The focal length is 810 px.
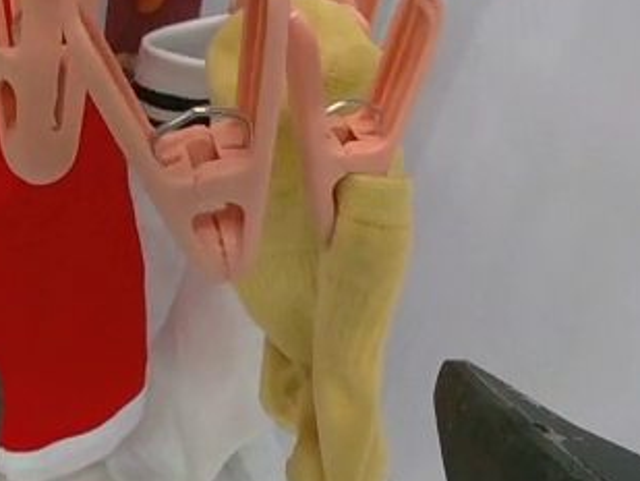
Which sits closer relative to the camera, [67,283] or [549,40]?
[67,283]

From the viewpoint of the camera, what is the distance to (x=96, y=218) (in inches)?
12.28

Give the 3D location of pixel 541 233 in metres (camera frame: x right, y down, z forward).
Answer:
(0.108, -0.003, 0.413)

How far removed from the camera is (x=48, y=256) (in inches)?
12.25

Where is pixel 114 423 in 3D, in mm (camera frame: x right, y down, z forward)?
(-95, 85, 366)

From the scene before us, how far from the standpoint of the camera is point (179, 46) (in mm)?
314

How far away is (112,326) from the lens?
342 millimetres

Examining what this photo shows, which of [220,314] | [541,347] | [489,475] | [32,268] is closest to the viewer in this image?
[489,475]

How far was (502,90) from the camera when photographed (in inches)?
16.08

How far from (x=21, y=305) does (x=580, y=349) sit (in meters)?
0.269

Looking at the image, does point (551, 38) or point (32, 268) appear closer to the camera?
point (32, 268)

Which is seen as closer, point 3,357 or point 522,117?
point 3,357

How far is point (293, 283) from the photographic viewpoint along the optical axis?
0.636 feet

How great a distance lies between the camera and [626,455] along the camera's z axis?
0.105 m

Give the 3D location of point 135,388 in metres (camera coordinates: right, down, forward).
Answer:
(-0.084, 0.068, 0.363)

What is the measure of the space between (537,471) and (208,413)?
0.992 feet

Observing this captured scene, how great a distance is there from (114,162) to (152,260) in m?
0.065

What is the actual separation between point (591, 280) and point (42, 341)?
256 mm

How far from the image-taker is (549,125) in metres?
0.397

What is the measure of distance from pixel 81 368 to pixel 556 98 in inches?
9.80

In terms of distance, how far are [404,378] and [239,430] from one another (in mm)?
141

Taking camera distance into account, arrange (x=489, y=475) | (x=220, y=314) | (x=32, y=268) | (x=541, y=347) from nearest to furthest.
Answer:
(x=489, y=475) < (x=32, y=268) < (x=220, y=314) < (x=541, y=347)

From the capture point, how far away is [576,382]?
16.52 inches
